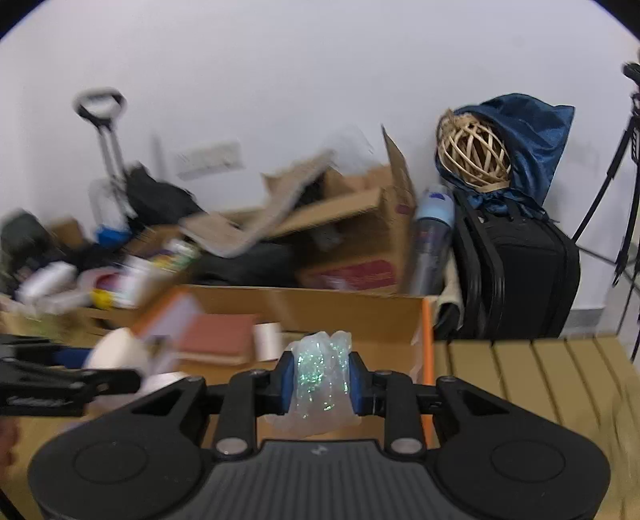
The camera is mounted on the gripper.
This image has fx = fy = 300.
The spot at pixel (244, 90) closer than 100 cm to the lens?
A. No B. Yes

B

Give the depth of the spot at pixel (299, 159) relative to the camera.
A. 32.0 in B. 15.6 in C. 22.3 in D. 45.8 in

A

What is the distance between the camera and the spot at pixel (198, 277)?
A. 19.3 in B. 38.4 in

A

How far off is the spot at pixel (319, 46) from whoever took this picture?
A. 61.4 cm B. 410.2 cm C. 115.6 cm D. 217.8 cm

A

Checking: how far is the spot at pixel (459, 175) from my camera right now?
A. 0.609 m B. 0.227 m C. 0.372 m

A

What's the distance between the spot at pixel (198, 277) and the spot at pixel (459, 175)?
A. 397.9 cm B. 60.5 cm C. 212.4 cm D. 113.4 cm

B

